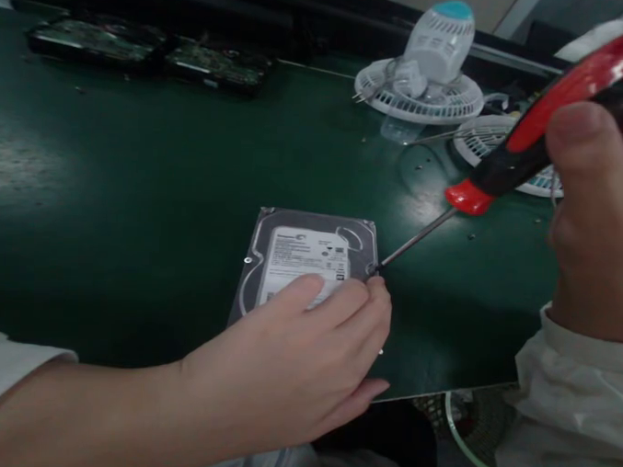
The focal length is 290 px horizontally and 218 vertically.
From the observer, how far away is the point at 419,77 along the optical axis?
0.379 m

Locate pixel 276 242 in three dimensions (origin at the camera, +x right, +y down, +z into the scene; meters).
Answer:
(-0.025, 0.010, 0.229)

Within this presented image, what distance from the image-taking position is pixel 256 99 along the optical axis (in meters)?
0.396

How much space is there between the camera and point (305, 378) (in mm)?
133

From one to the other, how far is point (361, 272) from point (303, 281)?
0.273 feet

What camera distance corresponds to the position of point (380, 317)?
0.166 m

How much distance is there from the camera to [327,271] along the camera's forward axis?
21.8 centimetres

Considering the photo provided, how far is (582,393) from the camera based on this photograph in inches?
5.94

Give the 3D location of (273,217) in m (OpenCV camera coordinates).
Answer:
(-0.028, -0.017, 0.243)

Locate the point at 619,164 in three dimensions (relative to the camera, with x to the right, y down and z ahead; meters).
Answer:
(0.103, -0.031, 0.083)

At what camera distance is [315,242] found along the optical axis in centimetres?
23.4

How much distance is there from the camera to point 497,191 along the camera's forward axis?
13.0cm

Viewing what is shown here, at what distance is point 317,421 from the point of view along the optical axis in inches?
5.75
